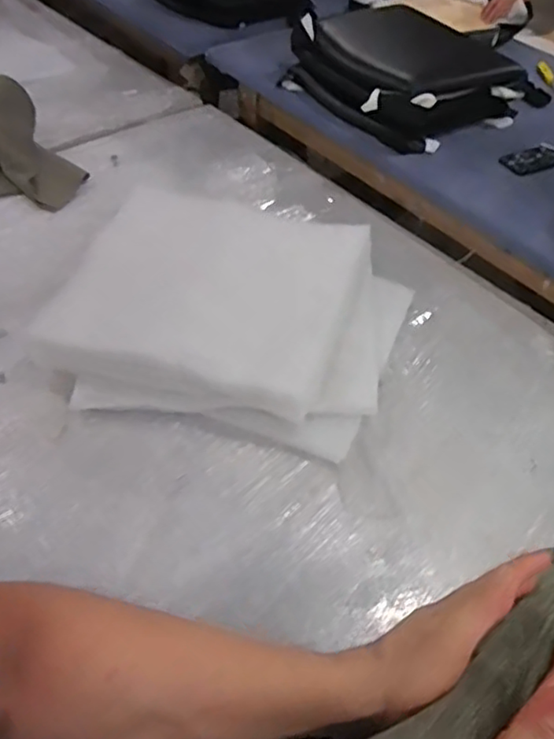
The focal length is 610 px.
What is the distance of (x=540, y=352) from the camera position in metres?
1.264

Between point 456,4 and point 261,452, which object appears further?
point 456,4

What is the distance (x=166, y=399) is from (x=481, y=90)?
119.2 centimetres

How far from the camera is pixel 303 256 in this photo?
4.129 feet

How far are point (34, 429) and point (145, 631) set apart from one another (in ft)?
2.443

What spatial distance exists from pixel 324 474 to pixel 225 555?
8.49 inches

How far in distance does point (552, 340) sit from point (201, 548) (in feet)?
2.796

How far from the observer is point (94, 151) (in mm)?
1638

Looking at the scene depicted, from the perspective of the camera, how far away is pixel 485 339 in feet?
4.177

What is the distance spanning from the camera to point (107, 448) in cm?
102.6

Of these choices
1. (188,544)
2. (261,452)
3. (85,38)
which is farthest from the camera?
(85,38)

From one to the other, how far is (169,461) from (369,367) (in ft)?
1.308

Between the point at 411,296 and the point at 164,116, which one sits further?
the point at 164,116

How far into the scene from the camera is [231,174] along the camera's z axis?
1561mm

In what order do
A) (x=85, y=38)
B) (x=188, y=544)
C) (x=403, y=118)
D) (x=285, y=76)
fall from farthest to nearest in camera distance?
(x=85, y=38), (x=285, y=76), (x=403, y=118), (x=188, y=544)

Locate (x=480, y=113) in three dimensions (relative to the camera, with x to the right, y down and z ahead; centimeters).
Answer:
(54.6, -68.7, 161.1)

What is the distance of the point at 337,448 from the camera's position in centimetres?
104.7

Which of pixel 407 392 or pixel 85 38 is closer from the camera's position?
pixel 407 392

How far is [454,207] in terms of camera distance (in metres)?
1.439

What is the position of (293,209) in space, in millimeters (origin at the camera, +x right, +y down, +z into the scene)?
(41, -406, 1539)

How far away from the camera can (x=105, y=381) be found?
1079mm

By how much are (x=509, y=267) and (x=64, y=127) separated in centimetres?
123.9

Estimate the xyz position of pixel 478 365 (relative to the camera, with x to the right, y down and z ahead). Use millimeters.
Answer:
(410, -8, 1227)
